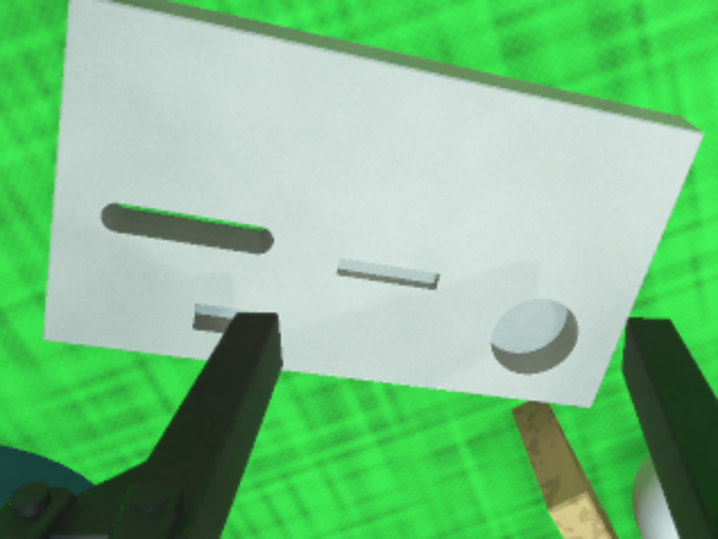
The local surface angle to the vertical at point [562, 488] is 1 degree.
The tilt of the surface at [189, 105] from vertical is 90 degrees.
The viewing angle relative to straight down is 29 degrees.
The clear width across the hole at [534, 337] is 2 cm.
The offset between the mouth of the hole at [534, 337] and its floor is 1 cm.
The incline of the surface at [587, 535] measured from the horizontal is 0 degrees.
